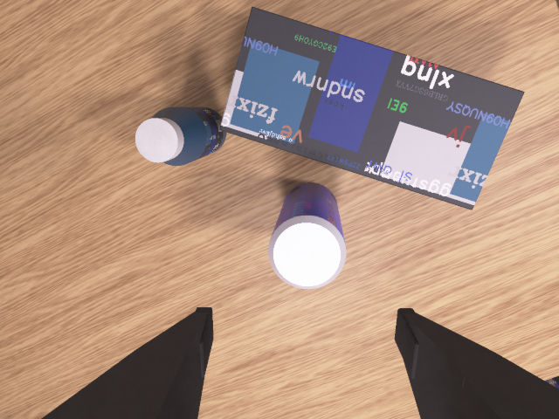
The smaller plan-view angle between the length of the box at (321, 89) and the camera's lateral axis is 17 deg.
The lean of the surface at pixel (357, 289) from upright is 90 deg.
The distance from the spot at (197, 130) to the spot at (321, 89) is 3.8 inches.
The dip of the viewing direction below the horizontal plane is 75 deg.
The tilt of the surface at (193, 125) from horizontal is 69 deg.
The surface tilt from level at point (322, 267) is 0 deg.
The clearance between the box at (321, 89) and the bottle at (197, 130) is 0.4 inches.
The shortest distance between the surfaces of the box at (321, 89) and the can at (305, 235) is 1.1 inches.
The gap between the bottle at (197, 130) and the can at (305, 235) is 3.1 inches.
